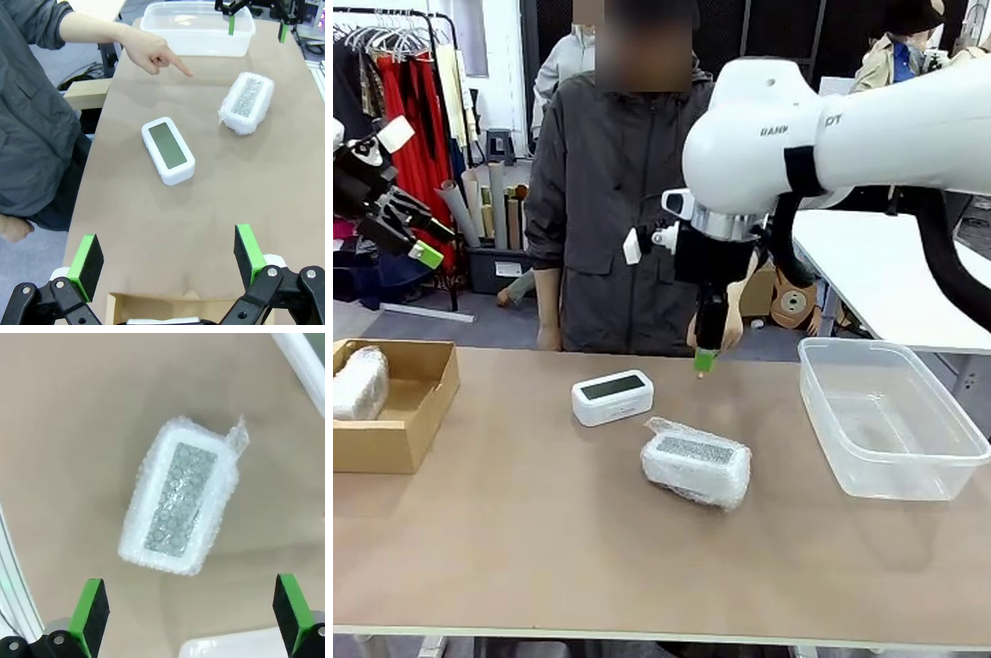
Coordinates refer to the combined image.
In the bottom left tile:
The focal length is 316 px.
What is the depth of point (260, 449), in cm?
34.5
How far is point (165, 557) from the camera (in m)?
0.308
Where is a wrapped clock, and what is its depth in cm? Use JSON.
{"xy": [179, 498], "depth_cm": 29.9}
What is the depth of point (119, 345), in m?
0.312
